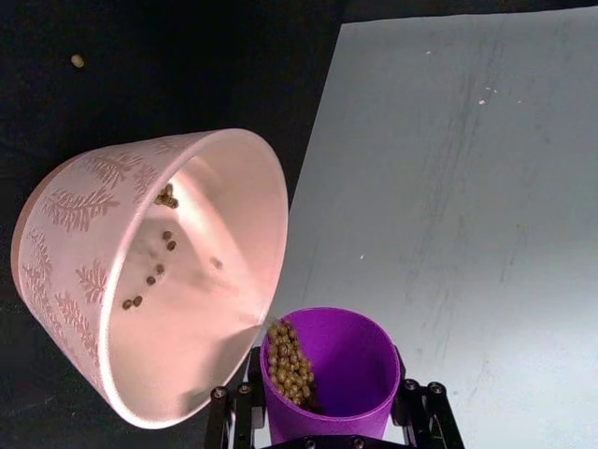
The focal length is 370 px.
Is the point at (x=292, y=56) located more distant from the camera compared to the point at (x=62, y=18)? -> yep
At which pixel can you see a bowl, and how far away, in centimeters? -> (x=64, y=225), 12.9 centimetres
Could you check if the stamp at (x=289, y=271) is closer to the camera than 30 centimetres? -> The camera can't see the stamp from here.
